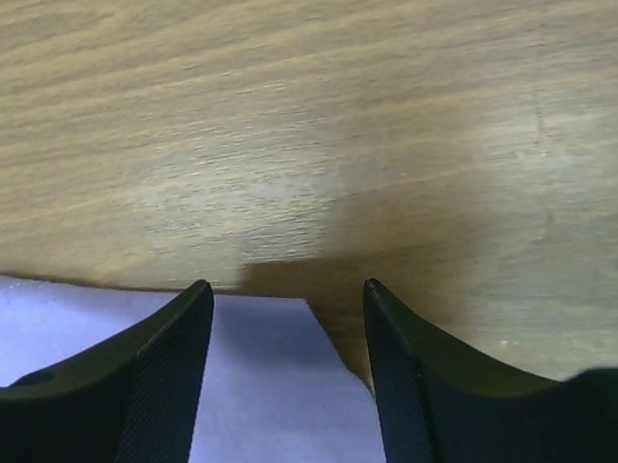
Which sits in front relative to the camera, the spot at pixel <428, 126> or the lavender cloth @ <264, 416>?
the spot at pixel <428, 126>

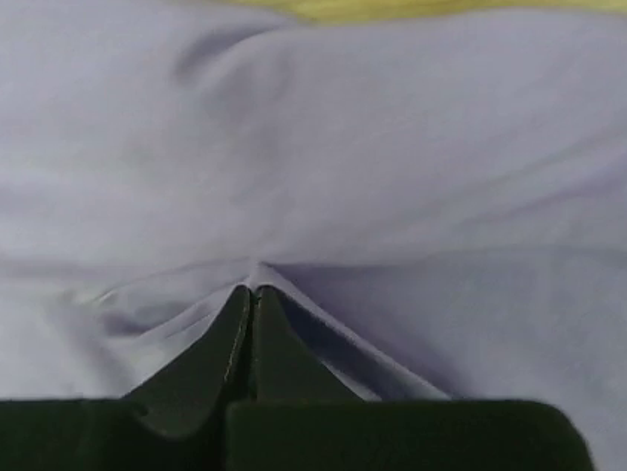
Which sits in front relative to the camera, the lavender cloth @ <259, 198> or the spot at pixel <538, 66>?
the spot at pixel <538, 66>

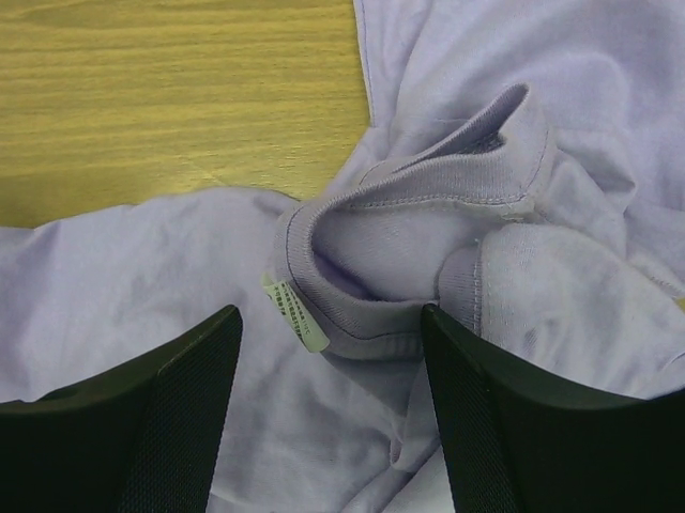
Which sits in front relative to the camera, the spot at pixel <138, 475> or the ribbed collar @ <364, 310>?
the spot at pixel <138, 475>

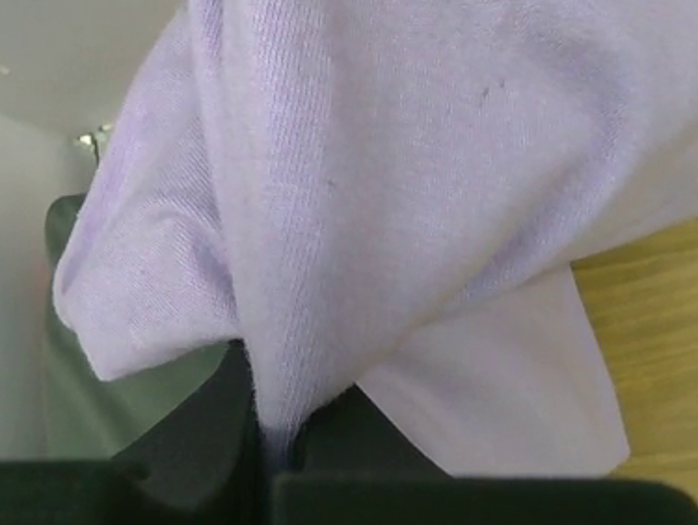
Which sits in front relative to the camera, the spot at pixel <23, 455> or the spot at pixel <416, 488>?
the spot at pixel <416, 488>

